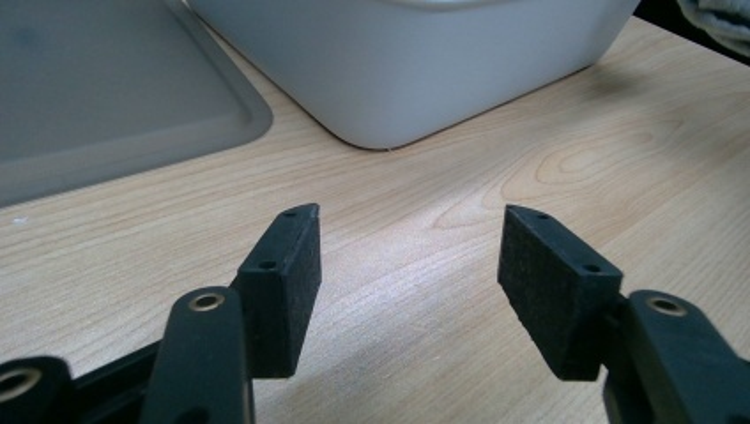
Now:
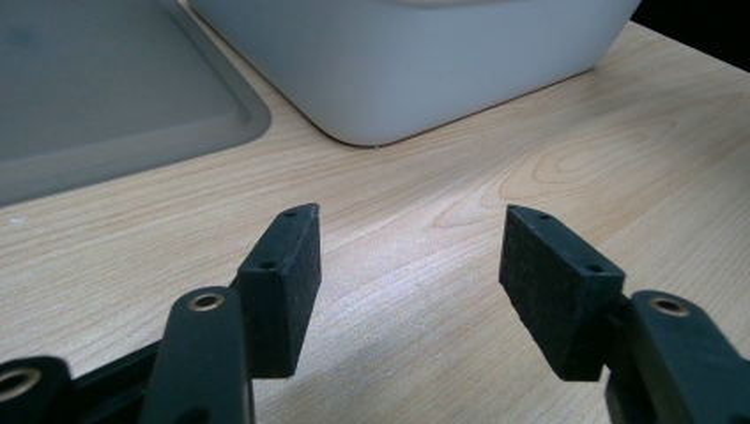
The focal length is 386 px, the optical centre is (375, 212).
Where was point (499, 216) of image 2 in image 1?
[500, 217]
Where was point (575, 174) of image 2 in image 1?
[579, 174]
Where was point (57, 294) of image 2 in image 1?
[58, 293]
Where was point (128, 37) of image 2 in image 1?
[131, 37]
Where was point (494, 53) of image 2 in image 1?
[497, 53]
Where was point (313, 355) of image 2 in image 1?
[312, 357]
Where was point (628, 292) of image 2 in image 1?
[626, 292]
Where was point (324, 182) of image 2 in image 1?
[325, 183]
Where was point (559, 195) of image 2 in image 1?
[562, 196]
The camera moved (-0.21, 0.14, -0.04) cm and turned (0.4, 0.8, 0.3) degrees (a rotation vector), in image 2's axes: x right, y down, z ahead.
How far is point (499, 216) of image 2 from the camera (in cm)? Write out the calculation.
Same point in image 1: (500, 217)
Lens distortion: small
Without the rotation = (500, 217) rotated by (-0.4, -0.8, -0.3) degrees = (494, 219)
Disparity in x = 494 - 499 = -5 px, too small to triangulate
Depth by eye ≈ 18.5 cm
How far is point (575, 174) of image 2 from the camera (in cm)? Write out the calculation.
Same point in image 1: (579, 174)
Lens distortion: small
Without the rotation = (579, 174) rotated by (-0.4, -0.8, -0.3) degrees = (572, 176)
Disparity in x = 572 - 575 = -3 px, too small to triangulate
Depth by eye ≈ 22.1 cm
